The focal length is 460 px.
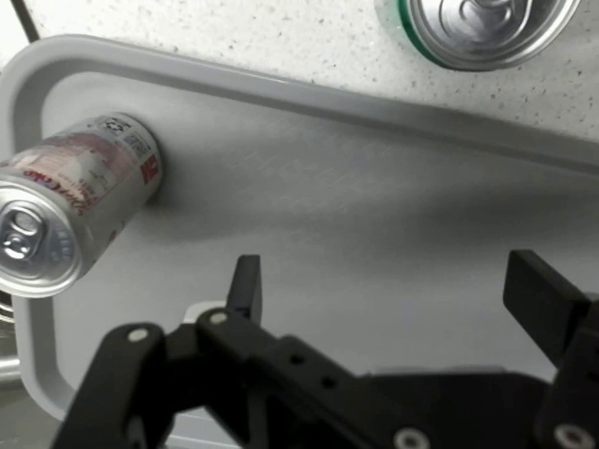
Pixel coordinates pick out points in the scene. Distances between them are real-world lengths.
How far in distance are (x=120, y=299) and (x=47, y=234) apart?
0.156 metres

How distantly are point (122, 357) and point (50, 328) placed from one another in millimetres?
286

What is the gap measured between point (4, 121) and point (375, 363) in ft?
0.957

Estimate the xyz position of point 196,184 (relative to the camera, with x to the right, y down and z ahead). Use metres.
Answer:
(-0.064, -0.025, 0.284)

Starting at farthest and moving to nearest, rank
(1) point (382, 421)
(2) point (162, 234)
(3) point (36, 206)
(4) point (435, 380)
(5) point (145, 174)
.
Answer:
(2) point (162, 234), (5) point (145, 174), (3) point (36, 206), (4) point (435, 380), (1) point (382, 421)

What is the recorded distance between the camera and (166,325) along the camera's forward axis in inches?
13.31

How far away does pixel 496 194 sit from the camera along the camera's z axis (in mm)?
279

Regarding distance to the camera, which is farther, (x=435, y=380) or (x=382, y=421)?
(x=435, y=380)

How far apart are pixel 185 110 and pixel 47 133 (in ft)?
0.282

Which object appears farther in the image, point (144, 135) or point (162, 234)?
point (162, 234)

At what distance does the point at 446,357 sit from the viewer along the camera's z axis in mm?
341

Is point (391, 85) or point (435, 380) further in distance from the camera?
point (391, 85)

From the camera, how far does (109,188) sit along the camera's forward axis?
0.207 m

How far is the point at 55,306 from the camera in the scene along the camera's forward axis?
33.3 cm

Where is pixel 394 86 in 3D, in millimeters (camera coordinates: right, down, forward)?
(53, -78, 256)

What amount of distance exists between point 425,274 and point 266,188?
12.2cm

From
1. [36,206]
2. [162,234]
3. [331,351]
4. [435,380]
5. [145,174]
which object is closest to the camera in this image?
[435,380]

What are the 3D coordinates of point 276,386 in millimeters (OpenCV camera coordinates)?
(-5, 32, 89)

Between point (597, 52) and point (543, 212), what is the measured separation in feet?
0.309

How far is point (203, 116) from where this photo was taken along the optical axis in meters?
0.264

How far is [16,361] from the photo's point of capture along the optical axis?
539 millimetres

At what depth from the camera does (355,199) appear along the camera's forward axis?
0.932 feet

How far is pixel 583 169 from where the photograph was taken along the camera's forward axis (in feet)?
0.876
